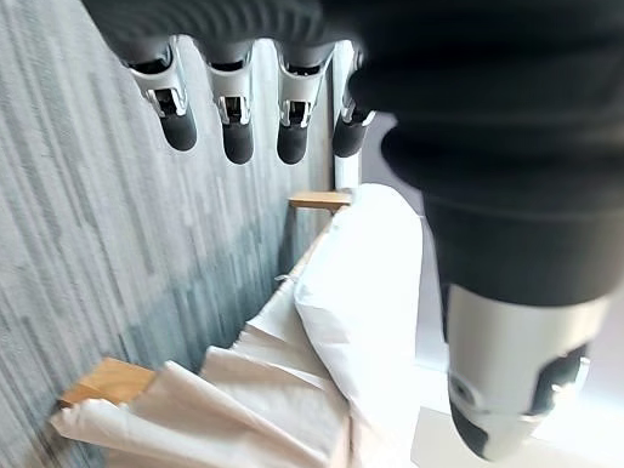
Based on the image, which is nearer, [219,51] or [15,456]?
[219,51]

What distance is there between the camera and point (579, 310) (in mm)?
64

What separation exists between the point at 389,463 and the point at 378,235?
62.5 centimetres

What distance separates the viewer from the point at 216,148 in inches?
41.10

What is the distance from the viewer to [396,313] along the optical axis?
0.943 m

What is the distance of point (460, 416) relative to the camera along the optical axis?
0.293ft

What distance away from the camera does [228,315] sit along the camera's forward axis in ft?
3.916

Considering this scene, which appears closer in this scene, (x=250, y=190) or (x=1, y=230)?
(x=1, y=230)

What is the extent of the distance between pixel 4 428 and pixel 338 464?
0.569 metres

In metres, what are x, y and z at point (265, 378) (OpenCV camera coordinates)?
(-0.089, 0.276, 0.715)

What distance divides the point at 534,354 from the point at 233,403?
658mm

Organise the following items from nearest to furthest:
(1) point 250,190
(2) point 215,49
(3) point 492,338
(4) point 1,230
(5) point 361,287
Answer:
(3) point 492,338 < (2) point 215,49 < (4) point 1,230 < (5) point 361,287 < (1) point 250,190

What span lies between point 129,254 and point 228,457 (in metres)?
0.469

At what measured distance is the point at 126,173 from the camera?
792 mm

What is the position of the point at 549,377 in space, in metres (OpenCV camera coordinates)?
(0.044, 0.027, 0.073)

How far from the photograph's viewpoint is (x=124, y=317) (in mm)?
826

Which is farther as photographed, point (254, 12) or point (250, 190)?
point (250, 190)

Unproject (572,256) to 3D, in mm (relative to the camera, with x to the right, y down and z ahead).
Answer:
(39, 3, 59)

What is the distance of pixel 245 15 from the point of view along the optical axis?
0.245 ft

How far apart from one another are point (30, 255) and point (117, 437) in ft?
1.121

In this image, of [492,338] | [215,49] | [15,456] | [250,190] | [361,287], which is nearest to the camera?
[492,338]

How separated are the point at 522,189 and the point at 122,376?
84.9cm

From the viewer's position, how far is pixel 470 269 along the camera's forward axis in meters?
0.068
